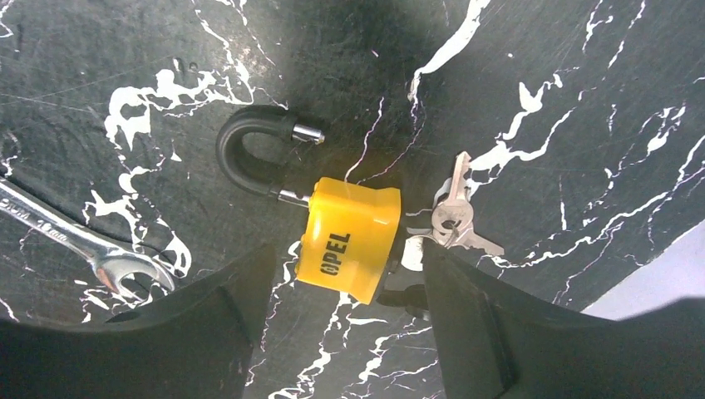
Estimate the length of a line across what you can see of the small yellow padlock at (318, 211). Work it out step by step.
Actual size: about 8.2 cm
Endpoints: (218, 136), (386, 263)
Size in pixels = sqrt((386 - 218)^2 + (263 - 136)^2) = 211 px
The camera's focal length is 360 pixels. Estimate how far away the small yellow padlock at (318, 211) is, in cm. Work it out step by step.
Depth = focal length * actual size / size in pixels = 360 * 8.2 / 211 = 14.0 cm
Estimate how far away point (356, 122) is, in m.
0.139
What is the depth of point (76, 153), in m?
0.149
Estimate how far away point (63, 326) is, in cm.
22.0
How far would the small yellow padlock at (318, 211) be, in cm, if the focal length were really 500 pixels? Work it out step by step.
Depth = focal length * actual size / size in pixels = 500 * 8.2 / 211 = 19.4 cm
